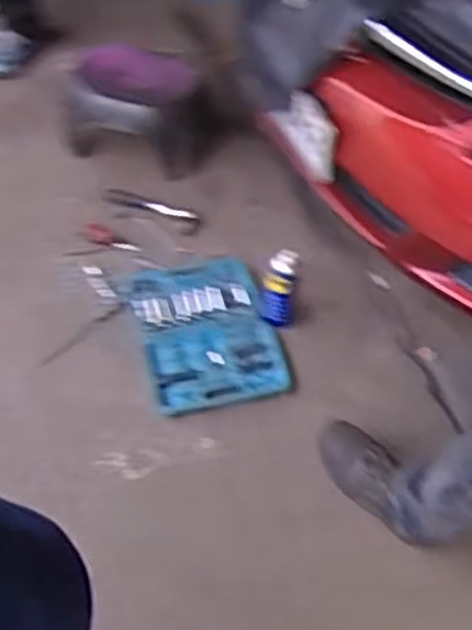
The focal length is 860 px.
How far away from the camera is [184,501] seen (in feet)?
5.41

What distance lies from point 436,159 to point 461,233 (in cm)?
18.4

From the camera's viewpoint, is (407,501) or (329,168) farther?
(329,168)

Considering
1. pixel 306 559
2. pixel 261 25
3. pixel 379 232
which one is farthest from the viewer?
pixel 261 25

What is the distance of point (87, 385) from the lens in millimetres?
1868

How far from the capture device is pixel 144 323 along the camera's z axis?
1939mm

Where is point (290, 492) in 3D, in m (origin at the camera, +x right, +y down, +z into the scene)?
(0.103, 0.332, 1.615)

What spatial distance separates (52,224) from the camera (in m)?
2.16

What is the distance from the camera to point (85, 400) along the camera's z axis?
184.7cm

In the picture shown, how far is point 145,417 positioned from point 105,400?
0.331ft

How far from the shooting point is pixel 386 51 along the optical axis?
165.4 cm

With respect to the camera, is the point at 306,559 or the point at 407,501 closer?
the point at 407,501

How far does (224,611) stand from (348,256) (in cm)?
90.8

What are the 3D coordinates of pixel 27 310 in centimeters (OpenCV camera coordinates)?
(-47.5, -1.2, 199.0)

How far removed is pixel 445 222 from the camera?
5.736 feet

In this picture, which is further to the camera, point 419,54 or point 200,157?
point 200,157

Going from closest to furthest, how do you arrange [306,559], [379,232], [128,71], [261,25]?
[306,559] → [379,232] → [261,25] → [128,71]

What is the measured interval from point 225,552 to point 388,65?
38.67 inches

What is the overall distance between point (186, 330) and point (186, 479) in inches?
14.48

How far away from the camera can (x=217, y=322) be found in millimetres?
1922

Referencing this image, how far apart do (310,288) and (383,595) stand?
731 mm

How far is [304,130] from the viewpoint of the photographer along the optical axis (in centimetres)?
176.8

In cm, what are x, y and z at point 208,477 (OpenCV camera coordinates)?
(-5.3, 31.5, 167.3)
